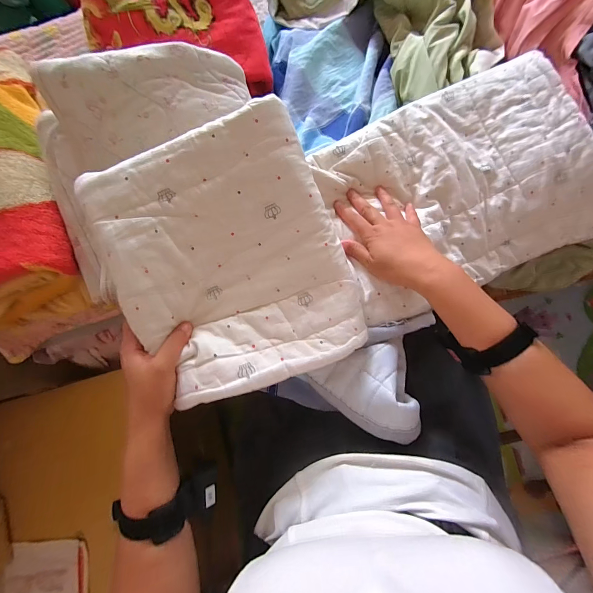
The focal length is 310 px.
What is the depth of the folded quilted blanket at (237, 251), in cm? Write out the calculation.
Opposite edges: (172, 139), (274, 384)
True span: about 29.5 cm
Span in pixels = sqrt((274 - 172)^2 + (384 - 139)^2) = 265 px
Distance = focal length * true span / span in pixels = 310 * 29.5 / 265 = 34.5 cm
